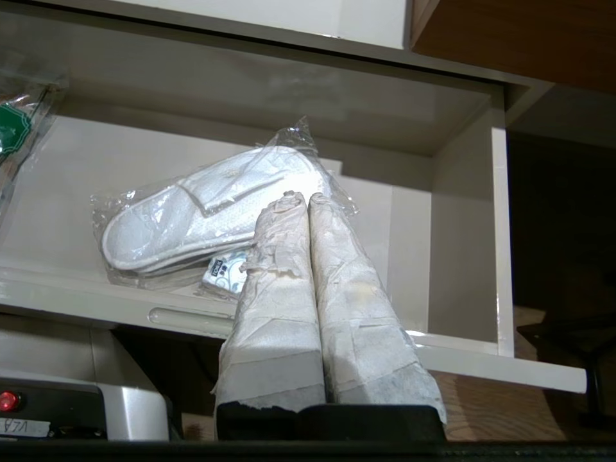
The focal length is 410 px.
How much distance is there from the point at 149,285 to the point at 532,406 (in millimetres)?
851

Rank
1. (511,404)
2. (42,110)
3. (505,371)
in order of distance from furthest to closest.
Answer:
1. (511,404)
2. (42,110)
3. (505,371)

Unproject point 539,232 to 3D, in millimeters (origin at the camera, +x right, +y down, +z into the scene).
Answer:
(544, 4, 1023)

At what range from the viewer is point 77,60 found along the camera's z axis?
0.45 m

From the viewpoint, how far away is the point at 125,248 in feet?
1.51

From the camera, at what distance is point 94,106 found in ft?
1.76

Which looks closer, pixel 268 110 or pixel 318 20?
pixel 318 20

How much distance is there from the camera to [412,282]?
530 mm

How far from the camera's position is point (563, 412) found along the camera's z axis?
92.9 cm

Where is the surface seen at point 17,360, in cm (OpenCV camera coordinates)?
(-41.8, 18.8, 55.6)

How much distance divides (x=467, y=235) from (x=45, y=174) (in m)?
0.52

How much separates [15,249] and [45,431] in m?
0.27

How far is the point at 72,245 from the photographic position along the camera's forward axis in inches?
19.01

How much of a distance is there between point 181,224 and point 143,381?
0.28 m

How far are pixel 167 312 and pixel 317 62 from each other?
0.936 ft

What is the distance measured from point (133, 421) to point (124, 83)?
456 mm

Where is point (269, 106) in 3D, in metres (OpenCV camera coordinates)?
(-0.048, -0.153, 0.508)

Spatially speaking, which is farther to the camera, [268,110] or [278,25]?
[268,110]

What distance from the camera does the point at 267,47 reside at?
0.42 metres

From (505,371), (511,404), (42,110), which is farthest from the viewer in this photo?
(511,404)

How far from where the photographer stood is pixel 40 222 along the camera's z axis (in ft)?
1.59

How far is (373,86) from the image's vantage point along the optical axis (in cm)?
45.1

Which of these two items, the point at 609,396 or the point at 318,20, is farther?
the point at 609,396
